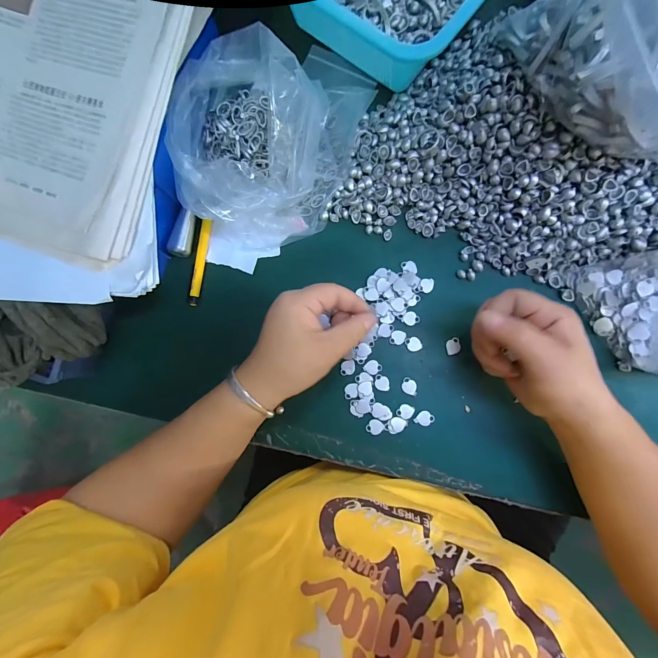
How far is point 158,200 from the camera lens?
0.291m

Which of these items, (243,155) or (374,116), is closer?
(243,155)

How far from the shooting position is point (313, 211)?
12.47 inches

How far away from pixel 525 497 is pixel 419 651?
0.202m

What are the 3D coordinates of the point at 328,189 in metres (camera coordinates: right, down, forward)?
(-0.001, -0.140, 0.317)

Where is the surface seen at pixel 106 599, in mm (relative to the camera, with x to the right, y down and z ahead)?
(-106, 130, 151)

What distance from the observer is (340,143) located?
1.050 ft

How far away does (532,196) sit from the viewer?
0.281m

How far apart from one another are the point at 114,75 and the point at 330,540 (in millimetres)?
335

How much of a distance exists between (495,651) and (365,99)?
421mm

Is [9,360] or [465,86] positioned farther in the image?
[465,86]

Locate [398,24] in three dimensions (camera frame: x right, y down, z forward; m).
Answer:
(0.071, -0.313, 0.324)

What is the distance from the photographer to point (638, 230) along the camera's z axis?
0.905 feet

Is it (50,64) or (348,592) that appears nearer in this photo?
(348,592)

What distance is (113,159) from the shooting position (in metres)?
0.216

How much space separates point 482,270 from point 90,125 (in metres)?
0.336

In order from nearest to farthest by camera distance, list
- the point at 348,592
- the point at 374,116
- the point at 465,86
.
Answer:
the point at 348,592, the point at 465,86, the point at 374,116

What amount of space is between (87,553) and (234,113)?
34.9 centimetres

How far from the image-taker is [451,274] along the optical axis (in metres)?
0.310

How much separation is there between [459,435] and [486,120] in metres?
0.283

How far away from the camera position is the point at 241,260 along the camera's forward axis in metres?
0.317

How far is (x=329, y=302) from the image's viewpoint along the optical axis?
245mm

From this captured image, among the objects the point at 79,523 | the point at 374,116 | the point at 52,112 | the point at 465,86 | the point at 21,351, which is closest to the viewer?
the point at 79,523
